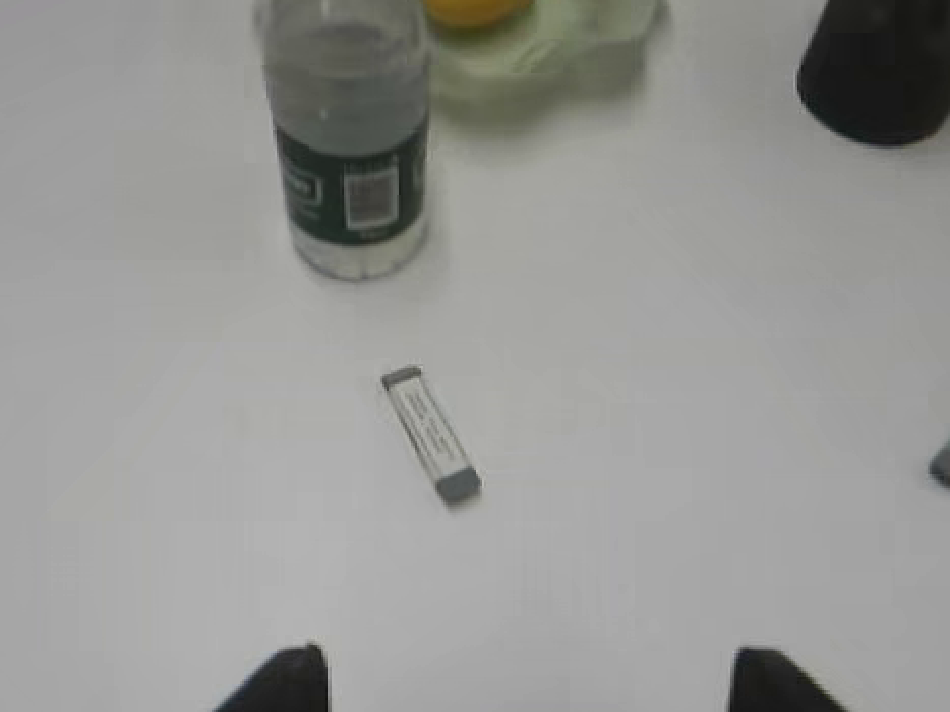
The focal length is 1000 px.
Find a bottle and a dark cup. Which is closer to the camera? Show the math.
Bottle: pixel (344, 62), depth ≈ 33.8 cm
Dark cup: pixel (885, 70), depth ≈ 45.7 cm
Comparison: 33.8 < 45.7
Closer to the camera: bottle
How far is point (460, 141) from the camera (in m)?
0.471
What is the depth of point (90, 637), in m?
0.346
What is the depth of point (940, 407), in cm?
42.1
